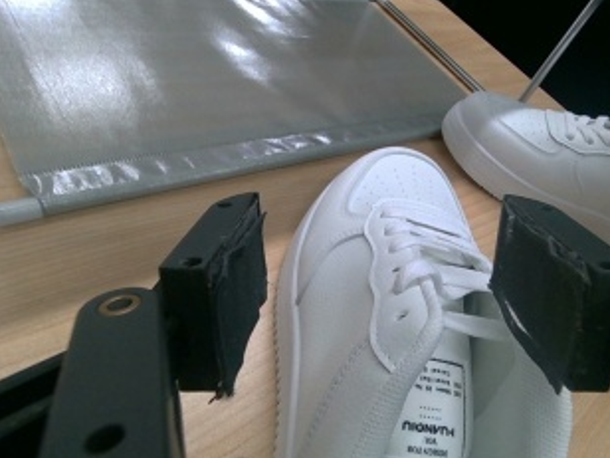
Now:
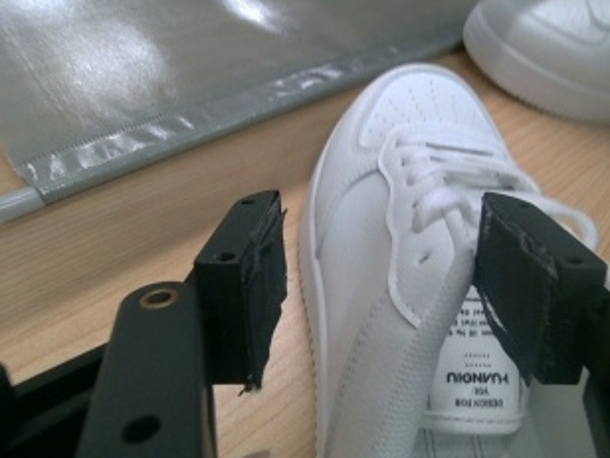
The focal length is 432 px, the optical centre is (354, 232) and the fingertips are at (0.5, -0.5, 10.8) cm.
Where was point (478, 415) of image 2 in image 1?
out of view
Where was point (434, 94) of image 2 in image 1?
[415, 176]
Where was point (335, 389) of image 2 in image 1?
[307, 423]
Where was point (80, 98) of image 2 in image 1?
[91, 122]
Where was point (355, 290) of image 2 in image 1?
[334, 336]
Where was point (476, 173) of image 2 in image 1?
[446, 251]
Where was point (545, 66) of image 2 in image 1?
[508, 166]
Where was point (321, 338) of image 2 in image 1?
[293, 378]
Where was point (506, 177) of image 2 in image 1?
[469, 257]
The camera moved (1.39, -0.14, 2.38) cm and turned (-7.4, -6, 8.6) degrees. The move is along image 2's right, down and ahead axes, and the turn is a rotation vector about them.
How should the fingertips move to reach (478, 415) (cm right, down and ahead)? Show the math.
Match in image 1: out of view, so can't triangulate
Estimated depth ≈ 14.0 cm
Right of the camera = (x − centre x) × depth / focal length = (478 − 354) × 14.0 / 432 = 4.0 cm
Down from the camera = (y − centre y) × depth / focal length = (415 − 232) × 14.0 / 432 = 5.9 cm
From the fingertips = (right, down, depth) − fingertips = (4.0, 5.9, 14.0) − (0.5, -0.5, 10.8) = (3.5, 6.4, 3.2) cm
Between the fingers? no
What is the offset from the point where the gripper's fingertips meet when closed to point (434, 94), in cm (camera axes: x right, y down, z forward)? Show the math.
Match in image 1: (415, 176)
Lens distortion: small
With the camera's turn undone = (415, 176) rotated by (7.4, 6, -8.6) degrees = (450, 104)
Disparity in x = 450 − 434 = 16 px
Pixels from centre = 450 − 354 = 96 px
Depth = (focal length × move right − pixels from centre × move ahead) / disparity = (432 × 1.39 − 96 × 2.38) / 16 = (600.48 − 228.48) / 16 = 372 / 16 = 23.2 cm
Right of the camera = (x − centre x) × depth / focal length = (434 − 354) × 23.2 / 432 = 4.3 cm
Down from the camera = (y − centre y) × depth / focal length = (94 − 232) × 23.2 / 432 = -7.4 cm
From the fingertips = (right, down, depth) − fingertips = (4.3, -7.4, 23.2) − (0.5, -0.5, 10.8) = (3.8, -6.9, 12.4) cm
Between the fingers? no
